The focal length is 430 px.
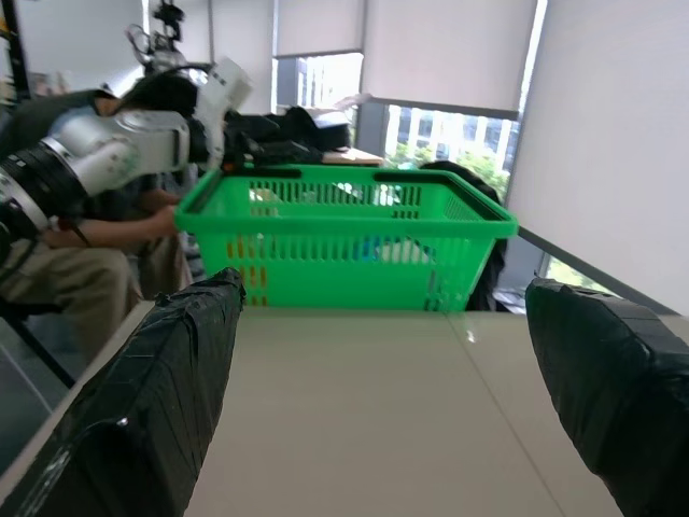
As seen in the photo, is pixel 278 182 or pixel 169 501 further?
pixel 278 182

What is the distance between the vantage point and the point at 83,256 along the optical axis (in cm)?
94.0

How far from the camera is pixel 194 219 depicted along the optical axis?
1.473 feet

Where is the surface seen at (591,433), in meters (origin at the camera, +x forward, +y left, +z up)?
(0.074, -0.046, -0.032)

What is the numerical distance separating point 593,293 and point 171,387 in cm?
7.9

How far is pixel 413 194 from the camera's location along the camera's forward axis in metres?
0.76

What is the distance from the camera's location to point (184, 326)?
0.234 ft

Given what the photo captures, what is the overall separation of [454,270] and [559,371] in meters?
0.45

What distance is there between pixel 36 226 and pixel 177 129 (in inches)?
6.24

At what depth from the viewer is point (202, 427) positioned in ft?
0.25

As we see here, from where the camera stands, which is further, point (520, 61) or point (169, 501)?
point (520, 61)

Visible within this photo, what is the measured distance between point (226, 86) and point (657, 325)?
470 mm

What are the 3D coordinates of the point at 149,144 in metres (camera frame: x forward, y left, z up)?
(0.410, 0.183, 0.109)

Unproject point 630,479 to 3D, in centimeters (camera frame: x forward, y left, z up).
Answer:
(6.6, -4.7, -3.6)

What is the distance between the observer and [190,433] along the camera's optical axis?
0.231 feet

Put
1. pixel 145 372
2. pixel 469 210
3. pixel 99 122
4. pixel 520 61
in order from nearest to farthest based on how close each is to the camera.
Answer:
pixel 145 372 → pixel 99 122 → pixel 469 210 → pixel 520 61

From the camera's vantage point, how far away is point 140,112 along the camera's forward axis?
1.376 feet

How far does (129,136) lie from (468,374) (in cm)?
40.8

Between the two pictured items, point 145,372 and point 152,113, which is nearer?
point 145,372

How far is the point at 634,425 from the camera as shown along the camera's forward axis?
2.53 inches

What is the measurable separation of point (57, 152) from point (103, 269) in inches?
26.22

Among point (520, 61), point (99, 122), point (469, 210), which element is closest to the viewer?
point (99, 122)

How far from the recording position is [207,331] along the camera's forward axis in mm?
78
